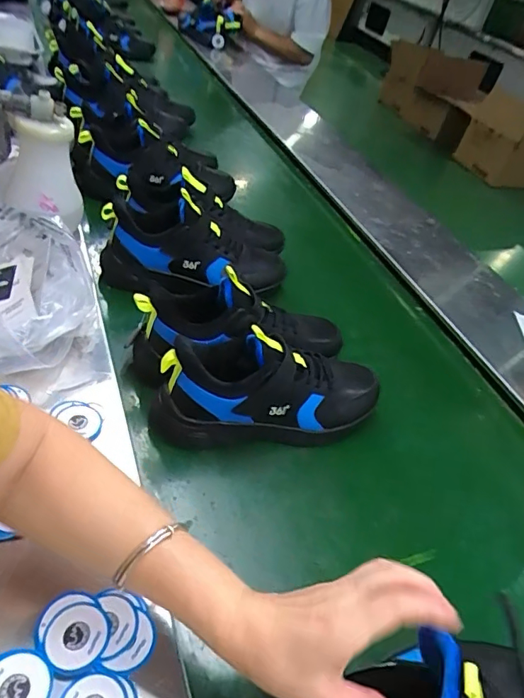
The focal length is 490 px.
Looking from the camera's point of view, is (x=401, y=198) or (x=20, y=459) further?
(x=401, y=198)

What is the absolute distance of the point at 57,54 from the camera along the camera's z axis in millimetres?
1139

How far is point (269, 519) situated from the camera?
1.761ft

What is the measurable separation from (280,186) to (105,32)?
716mm

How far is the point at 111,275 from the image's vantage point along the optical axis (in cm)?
74.1

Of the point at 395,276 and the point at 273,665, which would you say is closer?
the point at 273,665

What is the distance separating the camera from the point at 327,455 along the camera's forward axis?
620 millimetres

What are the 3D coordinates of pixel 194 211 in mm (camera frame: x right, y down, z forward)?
(-100, -204, 726)

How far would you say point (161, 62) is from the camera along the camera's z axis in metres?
2.01

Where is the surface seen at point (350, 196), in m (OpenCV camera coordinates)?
(0.208, -0.361, 1.159)

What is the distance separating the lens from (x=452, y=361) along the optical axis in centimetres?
83.5

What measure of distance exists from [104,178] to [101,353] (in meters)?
0.40

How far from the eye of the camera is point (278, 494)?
22.14 inches

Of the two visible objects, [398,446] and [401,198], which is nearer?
[398,446]

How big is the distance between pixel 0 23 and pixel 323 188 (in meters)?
0.86

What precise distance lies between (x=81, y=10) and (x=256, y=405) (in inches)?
55.69

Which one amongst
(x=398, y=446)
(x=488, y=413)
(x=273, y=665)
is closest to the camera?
(x=273, y=665)

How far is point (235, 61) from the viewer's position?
1.74 m

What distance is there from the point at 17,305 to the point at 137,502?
31.6cm

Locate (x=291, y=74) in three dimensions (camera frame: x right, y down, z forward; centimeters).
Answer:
(10.1, -93.9, 167.7)

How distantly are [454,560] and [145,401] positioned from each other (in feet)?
1.33

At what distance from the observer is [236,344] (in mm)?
599

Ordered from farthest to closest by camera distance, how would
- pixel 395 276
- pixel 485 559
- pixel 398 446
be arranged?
1. pixel 395 276
2. pixel 398 446
3. pixel 485 559
